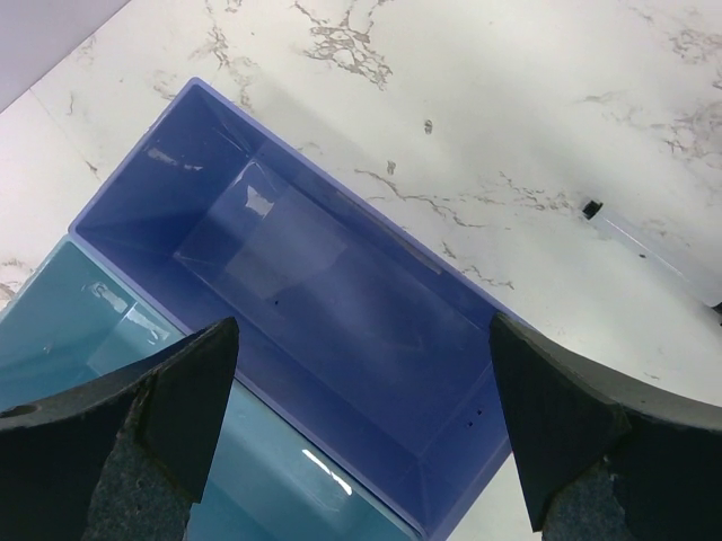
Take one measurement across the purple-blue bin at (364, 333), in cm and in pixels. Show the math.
Actual size ≈ 17.3 cm
Edges: (137, 144), (505, 459)
Size in pixels = √((505 - 137)² + (459 - 144)²) = 484 px
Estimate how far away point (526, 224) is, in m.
0.217
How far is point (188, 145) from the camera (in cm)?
18.6
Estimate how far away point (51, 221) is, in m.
0.244
